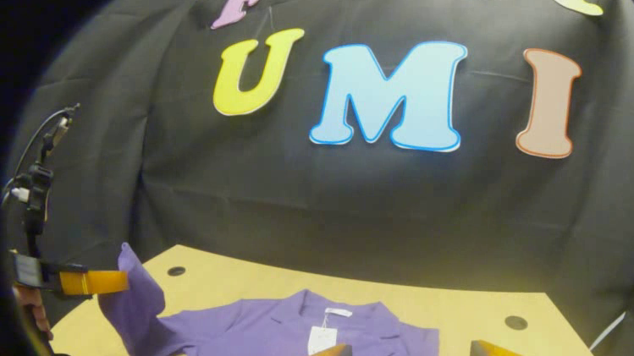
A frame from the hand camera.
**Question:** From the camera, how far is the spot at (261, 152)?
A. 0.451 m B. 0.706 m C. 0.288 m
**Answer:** B

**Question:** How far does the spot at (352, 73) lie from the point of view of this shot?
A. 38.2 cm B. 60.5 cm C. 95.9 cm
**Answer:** B

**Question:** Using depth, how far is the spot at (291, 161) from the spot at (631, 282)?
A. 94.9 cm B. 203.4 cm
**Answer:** A

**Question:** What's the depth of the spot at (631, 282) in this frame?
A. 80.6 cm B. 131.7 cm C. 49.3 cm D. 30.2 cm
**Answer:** D

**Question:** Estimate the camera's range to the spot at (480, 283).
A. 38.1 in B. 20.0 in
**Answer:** B

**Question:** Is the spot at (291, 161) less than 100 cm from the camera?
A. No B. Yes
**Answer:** B

